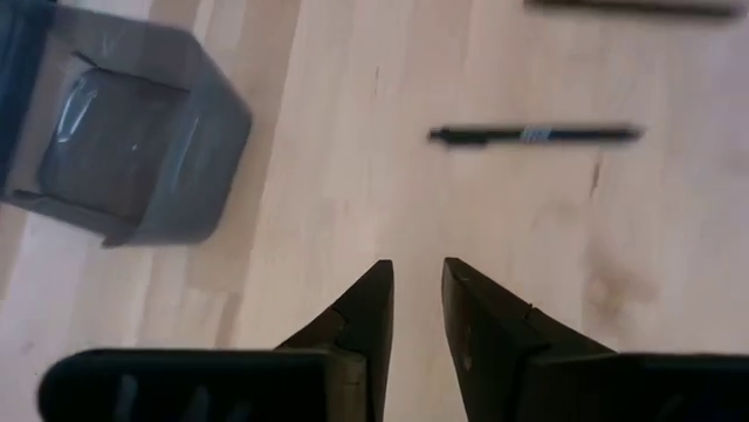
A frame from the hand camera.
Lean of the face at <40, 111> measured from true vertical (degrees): 82
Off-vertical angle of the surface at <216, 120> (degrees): 6
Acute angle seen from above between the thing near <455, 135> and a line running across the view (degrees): 2
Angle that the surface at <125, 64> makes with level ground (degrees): 76
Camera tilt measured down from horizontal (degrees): 77
